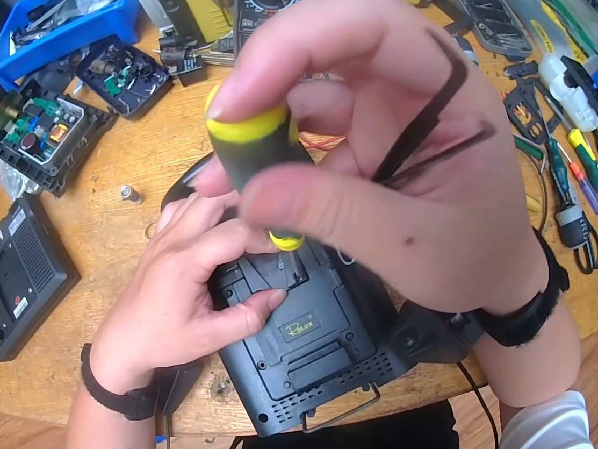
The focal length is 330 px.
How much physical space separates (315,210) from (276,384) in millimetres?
166

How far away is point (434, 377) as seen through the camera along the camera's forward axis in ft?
0.954

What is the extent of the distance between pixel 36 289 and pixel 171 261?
0.250 m

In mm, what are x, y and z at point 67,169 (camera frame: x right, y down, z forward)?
(-272, -72, 321)

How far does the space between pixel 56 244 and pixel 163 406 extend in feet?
0.748

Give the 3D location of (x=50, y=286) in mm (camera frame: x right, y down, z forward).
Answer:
(-274, 66, 288)

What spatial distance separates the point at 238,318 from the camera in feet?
0.635

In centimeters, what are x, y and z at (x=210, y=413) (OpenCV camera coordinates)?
(-8.5, 19.2, 28.9)

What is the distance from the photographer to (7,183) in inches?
12.86

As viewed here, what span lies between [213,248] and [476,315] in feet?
0.506

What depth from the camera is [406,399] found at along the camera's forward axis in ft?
0.938

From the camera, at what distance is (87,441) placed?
20.4cm

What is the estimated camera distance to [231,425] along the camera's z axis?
28.6 cm

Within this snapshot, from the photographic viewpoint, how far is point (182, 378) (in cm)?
25.5

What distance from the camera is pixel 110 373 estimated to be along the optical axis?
192 mm

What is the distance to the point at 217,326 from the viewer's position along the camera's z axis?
0.623ft
